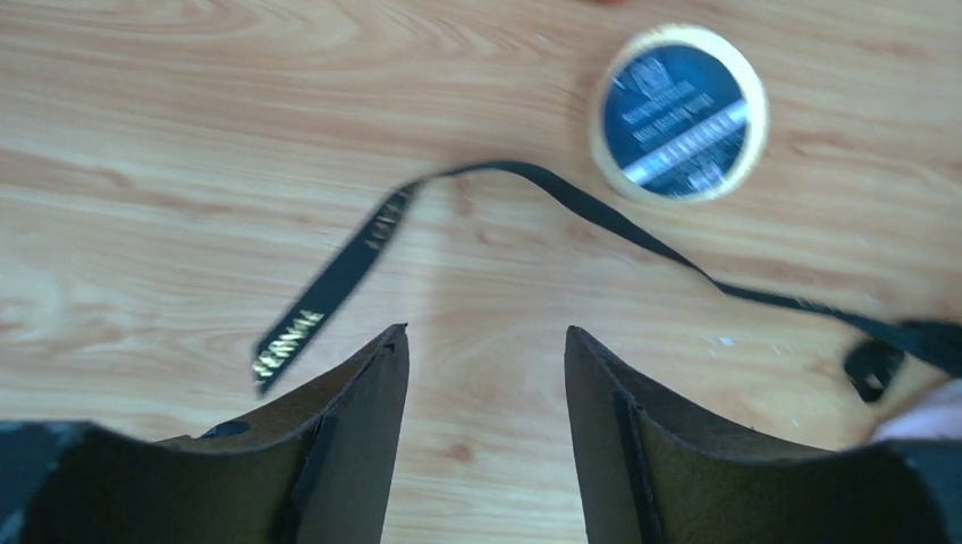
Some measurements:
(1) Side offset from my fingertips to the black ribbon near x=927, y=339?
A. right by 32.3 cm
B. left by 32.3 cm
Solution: A
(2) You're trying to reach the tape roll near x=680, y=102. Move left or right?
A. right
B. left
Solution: A
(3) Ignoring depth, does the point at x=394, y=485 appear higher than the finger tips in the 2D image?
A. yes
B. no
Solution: B
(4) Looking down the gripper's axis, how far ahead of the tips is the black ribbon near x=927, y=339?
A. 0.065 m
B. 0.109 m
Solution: B
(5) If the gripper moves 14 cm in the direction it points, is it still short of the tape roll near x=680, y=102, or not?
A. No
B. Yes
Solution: B
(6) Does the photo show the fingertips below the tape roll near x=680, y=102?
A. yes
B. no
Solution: A
